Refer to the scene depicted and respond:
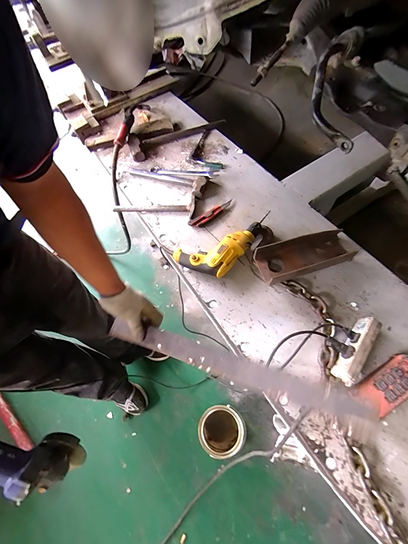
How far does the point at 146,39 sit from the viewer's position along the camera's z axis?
692mm

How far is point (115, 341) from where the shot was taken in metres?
0.89

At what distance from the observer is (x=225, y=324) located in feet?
2.19

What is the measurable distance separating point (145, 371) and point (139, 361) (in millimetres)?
55

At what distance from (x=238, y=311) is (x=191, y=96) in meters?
2.49

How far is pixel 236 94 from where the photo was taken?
202.4cm

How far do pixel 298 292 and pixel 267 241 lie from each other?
0.591 feet

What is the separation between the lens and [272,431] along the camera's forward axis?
0.97m

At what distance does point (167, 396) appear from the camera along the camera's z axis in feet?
3.47

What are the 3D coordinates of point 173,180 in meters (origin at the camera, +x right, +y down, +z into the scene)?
(-0.118, -0.352, 0.929)

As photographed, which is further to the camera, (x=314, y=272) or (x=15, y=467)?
(x=314, y=272)

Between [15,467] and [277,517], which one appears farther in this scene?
[277,517]

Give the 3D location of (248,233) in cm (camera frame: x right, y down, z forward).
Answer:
(13.5, -11.8, 73.6)

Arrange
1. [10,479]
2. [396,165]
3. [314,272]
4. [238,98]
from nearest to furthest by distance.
[10,479]
[314,272]
[396,165]
[238,98]

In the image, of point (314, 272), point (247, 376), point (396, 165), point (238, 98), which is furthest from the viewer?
point (238, 98)

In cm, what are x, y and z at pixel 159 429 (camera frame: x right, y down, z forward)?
(-18.6, 66.0, 100.6)

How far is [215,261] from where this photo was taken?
70.3 centimetres

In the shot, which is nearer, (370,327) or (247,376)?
(247,376)

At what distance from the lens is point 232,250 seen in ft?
2.30

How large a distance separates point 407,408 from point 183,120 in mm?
1334

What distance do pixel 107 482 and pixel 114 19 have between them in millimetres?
1562

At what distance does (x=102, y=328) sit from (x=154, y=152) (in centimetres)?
74.4

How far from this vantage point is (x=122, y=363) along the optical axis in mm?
1066
